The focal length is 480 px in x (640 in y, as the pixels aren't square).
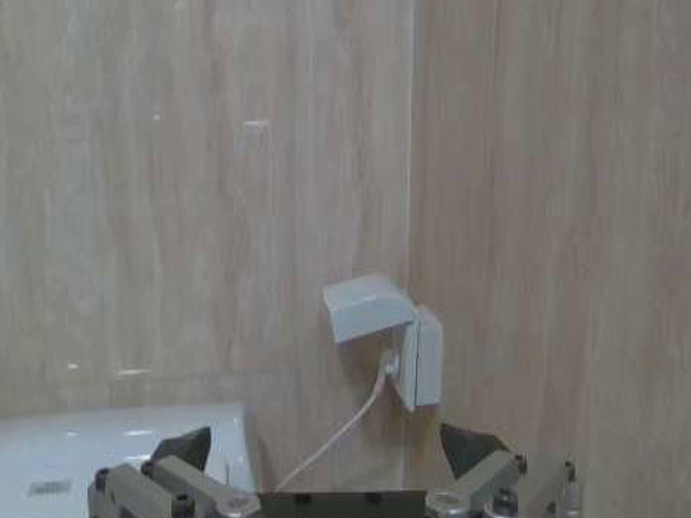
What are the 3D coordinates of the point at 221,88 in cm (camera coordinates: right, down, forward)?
(-18.5, -18.9, 71.1)

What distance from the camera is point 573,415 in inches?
16.84

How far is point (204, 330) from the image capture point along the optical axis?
2.447ft

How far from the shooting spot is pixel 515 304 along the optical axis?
1.670 ft

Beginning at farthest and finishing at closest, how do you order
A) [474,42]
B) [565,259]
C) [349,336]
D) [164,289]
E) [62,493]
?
[164,289], [349,336], [474,42], [62,493], [565,259]

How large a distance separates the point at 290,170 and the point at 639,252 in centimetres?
49.4

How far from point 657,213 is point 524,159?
16.1cm

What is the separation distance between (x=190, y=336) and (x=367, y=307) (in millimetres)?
295

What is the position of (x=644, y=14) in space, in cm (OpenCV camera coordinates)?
(21.2, -13.1, 36.6)

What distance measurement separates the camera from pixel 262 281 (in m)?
0.76

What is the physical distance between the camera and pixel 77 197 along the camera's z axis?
685 mm

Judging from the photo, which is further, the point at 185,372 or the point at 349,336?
the point at 185,372

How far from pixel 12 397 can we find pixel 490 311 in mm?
701

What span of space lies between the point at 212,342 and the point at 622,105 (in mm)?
588

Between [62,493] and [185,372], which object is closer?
[62,493]

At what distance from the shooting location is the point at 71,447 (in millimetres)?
558

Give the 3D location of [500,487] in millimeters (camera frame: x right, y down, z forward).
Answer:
(47, 52, 148)

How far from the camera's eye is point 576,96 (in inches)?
16.92

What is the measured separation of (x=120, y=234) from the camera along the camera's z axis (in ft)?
2.31

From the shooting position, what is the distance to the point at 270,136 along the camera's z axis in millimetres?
733

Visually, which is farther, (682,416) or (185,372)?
(185,372)

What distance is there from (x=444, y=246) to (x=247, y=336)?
323 mm

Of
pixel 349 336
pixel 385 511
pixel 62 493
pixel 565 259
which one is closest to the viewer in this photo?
pixel 385 511
